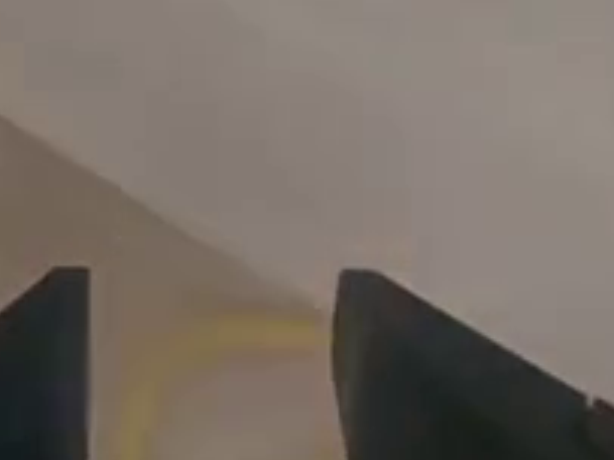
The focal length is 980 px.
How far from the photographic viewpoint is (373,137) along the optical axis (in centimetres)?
15.5

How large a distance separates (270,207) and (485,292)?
3.8 cm

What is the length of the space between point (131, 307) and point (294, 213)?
29 millimetres

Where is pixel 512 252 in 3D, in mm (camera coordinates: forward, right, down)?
(165, 31, 3)

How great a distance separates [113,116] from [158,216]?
0.056 feet

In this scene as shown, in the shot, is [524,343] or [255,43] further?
[524,343]

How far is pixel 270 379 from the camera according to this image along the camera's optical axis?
16.2cm

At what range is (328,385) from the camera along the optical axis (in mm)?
164

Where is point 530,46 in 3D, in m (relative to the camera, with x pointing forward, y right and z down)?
(0.157, 0.033, -0.028)

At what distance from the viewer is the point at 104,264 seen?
15.0 centimetres

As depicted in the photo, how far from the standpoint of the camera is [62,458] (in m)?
0.077

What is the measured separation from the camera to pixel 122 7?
14.0cm

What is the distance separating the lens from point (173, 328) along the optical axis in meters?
0.156

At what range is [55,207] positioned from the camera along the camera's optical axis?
0.146 meters
